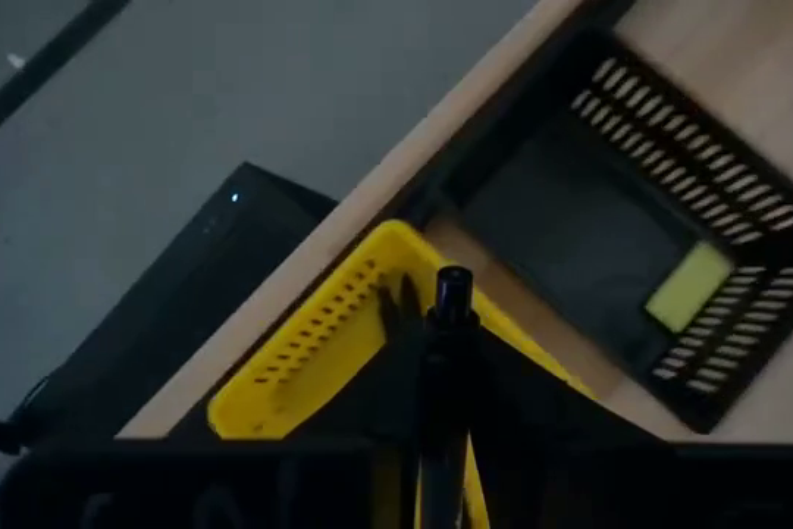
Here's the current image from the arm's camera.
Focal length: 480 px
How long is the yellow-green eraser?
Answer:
around 4.7 cm
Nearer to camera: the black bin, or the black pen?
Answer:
the black pen
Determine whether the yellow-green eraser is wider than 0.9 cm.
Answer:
yes
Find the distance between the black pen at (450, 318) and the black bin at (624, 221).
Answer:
around 18.3 cm
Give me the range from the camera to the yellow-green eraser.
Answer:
around 23.9 cm
